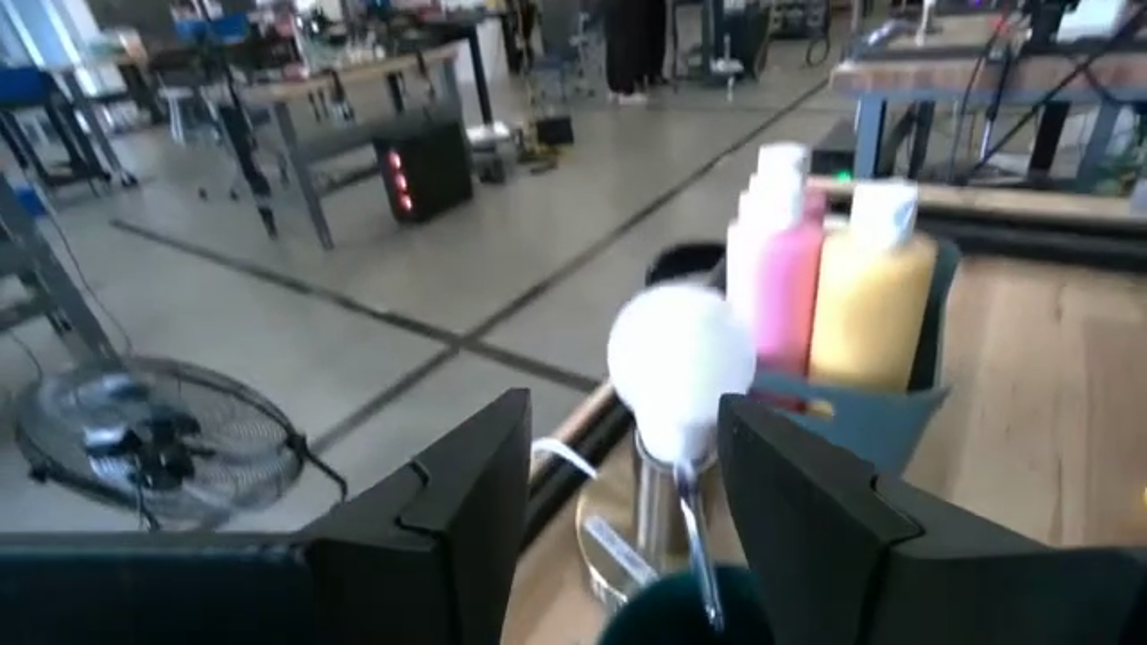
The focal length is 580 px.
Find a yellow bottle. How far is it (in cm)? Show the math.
Position in the image: (879, 258)
Opposite edges: (859, 387), (890, 181)
Span in pixels = √((890 - 859)² + (387 - 181)²) = 208 px
Actual span ≈ 10.2 cm
Depth = focal length · actual span / span in pixels = 580 · 10.2 / 208 = 28.4 cm
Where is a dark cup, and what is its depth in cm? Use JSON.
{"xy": [658, 619], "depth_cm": 17.0}
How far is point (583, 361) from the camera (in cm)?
200.9
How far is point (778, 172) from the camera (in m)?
0.304
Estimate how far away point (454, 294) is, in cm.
258.1
